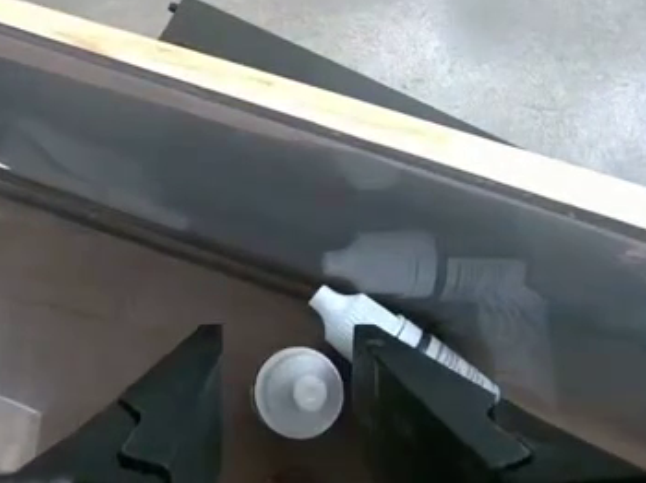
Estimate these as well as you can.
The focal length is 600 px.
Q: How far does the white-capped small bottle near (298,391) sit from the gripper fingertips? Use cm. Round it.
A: 1
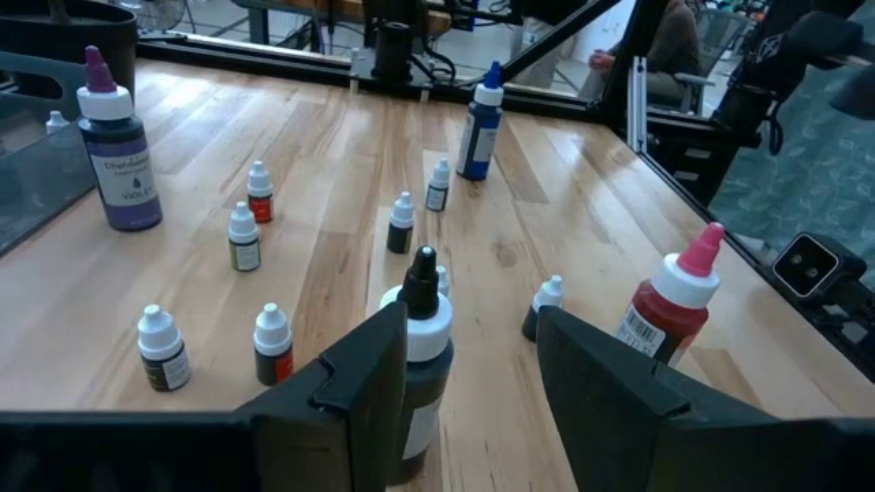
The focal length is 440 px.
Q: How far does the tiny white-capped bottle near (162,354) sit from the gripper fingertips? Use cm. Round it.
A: 17
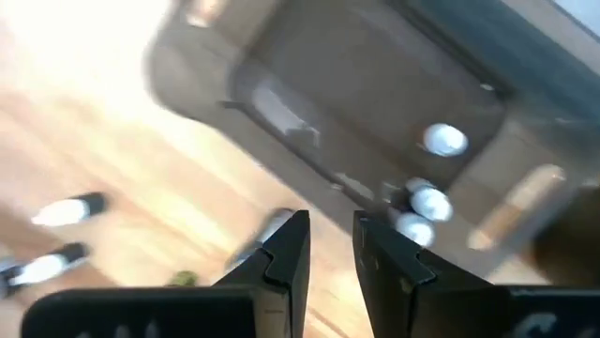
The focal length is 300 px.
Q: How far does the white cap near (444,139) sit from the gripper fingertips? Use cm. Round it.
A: 10
